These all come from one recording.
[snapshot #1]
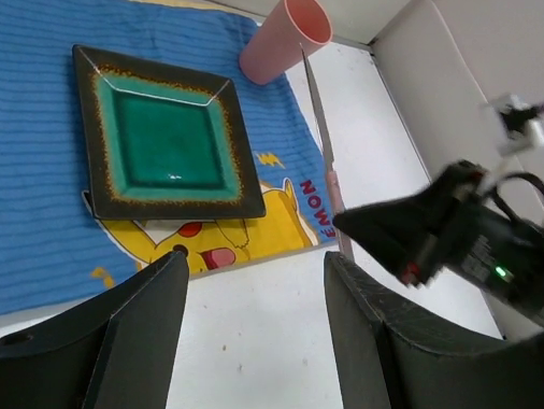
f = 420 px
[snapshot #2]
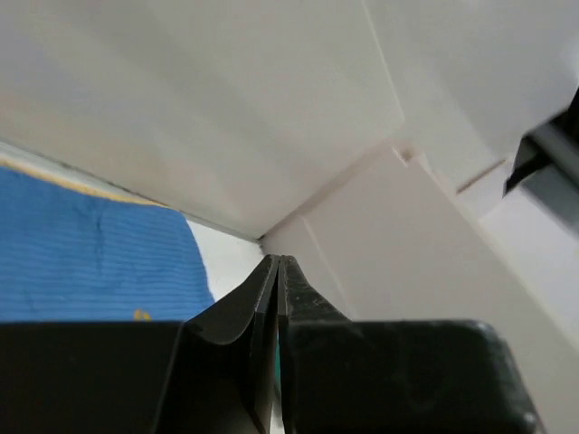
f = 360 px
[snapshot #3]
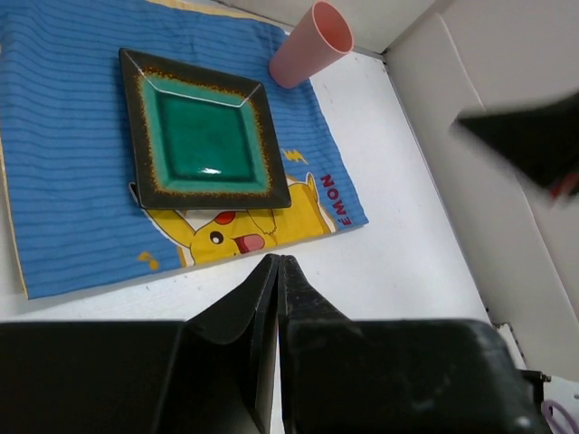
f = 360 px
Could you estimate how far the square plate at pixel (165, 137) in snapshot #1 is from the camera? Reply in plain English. Estimated at 49.2 centimetres.
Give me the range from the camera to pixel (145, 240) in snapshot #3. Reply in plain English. 37.3 centimetres from the camera.
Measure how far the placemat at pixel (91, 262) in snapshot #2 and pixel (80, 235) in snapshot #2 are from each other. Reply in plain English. About 4.3 centimetres, straight-line.
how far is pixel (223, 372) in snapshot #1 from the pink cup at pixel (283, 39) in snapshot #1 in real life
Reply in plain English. Roughly 42.1 centimetres in a straight line.
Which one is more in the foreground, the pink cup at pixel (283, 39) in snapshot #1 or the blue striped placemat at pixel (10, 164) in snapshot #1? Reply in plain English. The blue striped placemat is closer.
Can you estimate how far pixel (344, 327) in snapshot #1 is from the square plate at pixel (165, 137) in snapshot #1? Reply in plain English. It's about 42.3 centimetres.
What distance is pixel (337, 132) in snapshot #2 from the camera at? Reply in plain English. 87.9 centimetres, roughly.
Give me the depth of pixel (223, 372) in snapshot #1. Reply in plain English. The depth is 42.4 centimetres.
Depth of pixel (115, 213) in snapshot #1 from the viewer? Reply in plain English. It's 40.8 centimetres away.
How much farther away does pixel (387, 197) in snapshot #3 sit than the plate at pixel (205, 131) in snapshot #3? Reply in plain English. By about 22.2 centimetres.
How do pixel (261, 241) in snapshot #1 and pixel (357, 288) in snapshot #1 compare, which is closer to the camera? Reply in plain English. It's pixel (357, 288) in snapshot #1.
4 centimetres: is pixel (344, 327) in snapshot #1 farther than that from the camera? Yep
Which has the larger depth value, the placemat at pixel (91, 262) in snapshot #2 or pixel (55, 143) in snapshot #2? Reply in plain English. The farther one is pixel (55, 143) in snapshot #2.
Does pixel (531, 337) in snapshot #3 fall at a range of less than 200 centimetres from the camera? Yep
